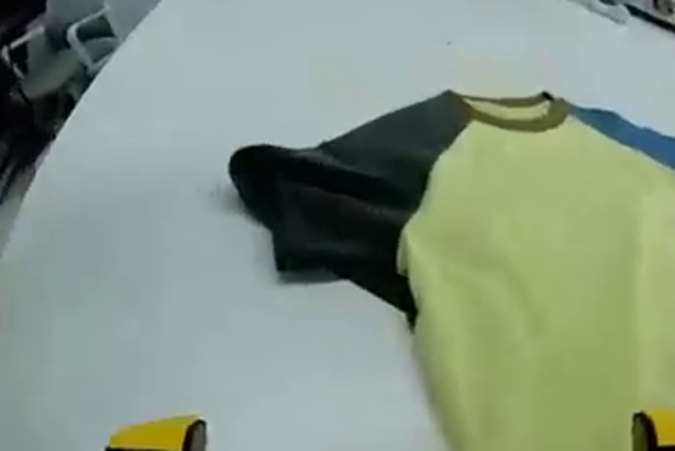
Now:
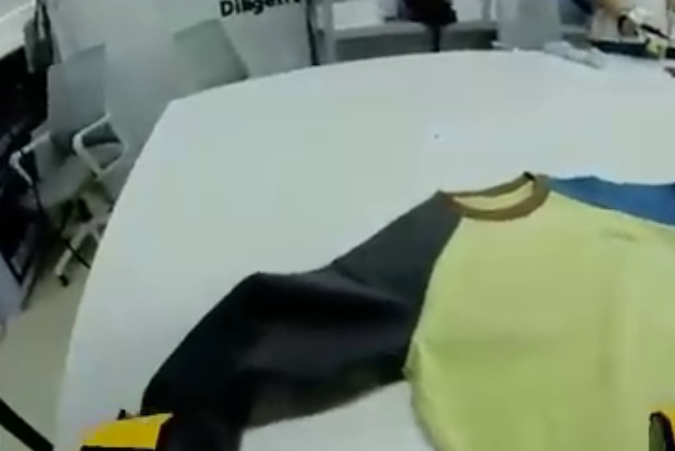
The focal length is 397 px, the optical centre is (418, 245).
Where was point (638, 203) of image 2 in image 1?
[658, 148]
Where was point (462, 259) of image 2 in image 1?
[468, 160]
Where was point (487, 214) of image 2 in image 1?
[499, 121]
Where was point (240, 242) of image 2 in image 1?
[223, 114]
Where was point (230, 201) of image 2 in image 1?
[220, 76]
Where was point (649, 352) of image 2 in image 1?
[661, 296]
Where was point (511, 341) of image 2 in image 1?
[516, 252]
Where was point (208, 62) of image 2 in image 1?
out of view
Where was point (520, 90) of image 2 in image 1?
[541, 24]
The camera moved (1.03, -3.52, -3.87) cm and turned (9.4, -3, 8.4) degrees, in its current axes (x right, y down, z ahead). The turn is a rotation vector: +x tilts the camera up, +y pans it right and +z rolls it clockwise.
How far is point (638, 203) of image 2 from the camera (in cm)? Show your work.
Match in image 1: (658, 148)
Lens distortion: too large to triangulate
Estimated depth ≈ 42.8 cm
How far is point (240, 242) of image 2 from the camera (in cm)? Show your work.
Match in image 1: (223, 114)
Lens distortion: too large to triangulate
Estimated depth ≈ 37.5 cm
